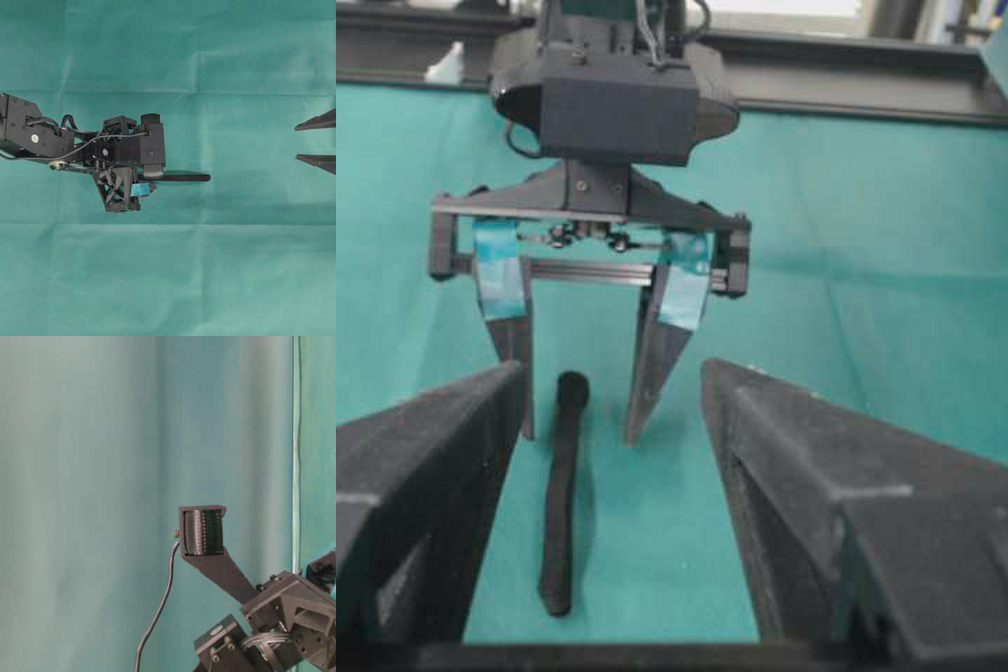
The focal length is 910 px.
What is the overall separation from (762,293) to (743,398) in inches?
17.88

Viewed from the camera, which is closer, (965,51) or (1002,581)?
(1002,581)

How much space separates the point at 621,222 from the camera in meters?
0.373

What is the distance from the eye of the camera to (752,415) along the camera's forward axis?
0.122m

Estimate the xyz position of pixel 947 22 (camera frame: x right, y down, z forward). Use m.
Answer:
(0.898, -1.024, 3.041)

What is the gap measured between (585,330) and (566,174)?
164mm

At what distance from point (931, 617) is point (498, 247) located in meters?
0.320

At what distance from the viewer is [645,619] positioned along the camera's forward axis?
0.375m

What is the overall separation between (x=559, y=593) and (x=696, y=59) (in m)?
0.572

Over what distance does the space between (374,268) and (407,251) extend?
2.6 cm

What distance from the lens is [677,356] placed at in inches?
15.67

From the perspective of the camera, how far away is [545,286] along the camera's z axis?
1.827 ft

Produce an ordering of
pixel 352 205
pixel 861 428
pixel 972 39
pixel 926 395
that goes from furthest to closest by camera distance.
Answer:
1. pixel 972 39
2. pixel 352 205
3. pixel 926 395
4. pixel 861 428

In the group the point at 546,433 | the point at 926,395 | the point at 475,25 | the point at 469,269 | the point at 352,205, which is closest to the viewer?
the point at 469,269

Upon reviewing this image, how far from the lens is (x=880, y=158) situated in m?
0.757

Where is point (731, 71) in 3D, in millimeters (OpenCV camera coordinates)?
(57, -255, 883)

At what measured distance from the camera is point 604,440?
0.456m

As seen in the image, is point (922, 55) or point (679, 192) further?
point (922, 55)

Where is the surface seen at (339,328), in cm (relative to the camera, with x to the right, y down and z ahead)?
(-18.6, -0.4, 50.1)

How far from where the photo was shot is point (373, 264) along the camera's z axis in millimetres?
555

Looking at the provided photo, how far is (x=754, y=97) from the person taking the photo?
821mm

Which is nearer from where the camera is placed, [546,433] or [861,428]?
[861,428]

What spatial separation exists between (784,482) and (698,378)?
39.4cm
